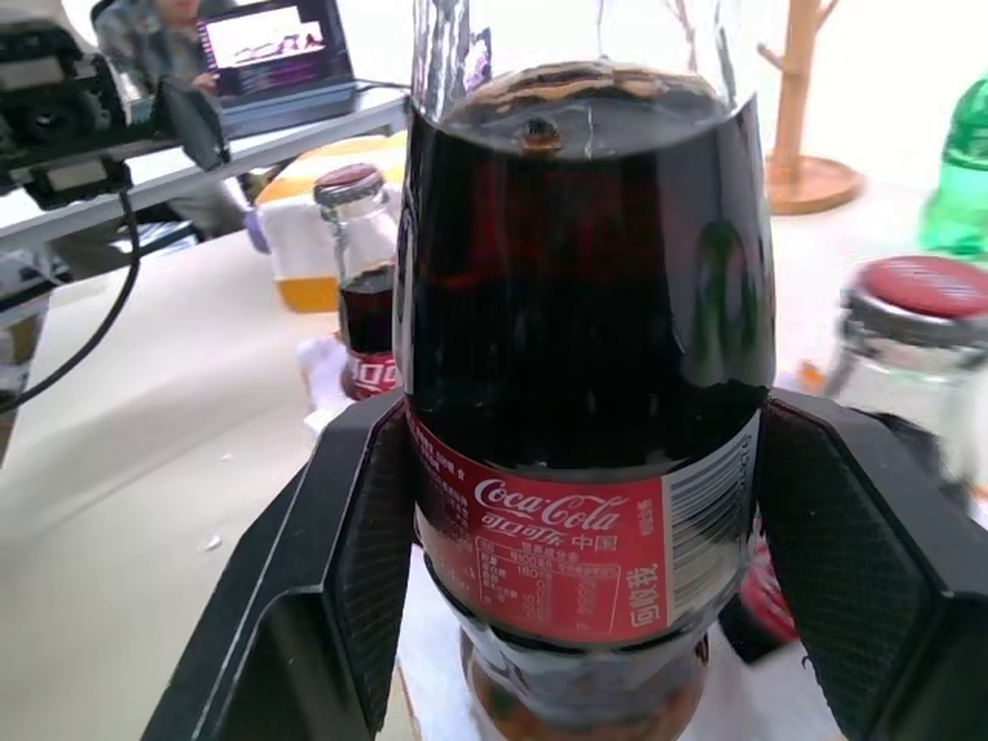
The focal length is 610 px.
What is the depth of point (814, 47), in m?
0.52
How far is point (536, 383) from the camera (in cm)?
6.5
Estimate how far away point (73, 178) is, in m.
0.24
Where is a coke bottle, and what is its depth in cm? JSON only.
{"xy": [584, 301], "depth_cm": 6.3}
